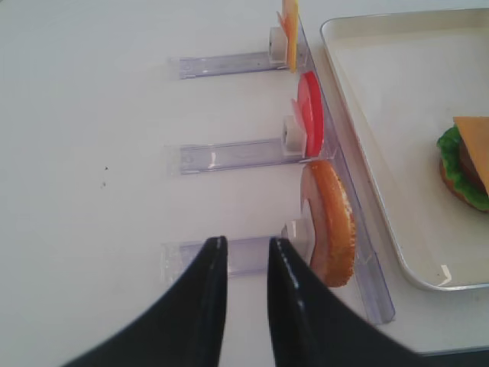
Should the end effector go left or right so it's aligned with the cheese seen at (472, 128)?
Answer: right
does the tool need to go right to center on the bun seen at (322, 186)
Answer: yep
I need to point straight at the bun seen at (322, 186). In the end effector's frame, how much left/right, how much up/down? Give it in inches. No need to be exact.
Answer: 2 inches right; 1 inch down
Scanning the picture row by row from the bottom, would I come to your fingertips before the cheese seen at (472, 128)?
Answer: yep
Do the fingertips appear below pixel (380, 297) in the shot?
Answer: nope
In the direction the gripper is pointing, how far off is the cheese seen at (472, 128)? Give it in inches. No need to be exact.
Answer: 8 inches
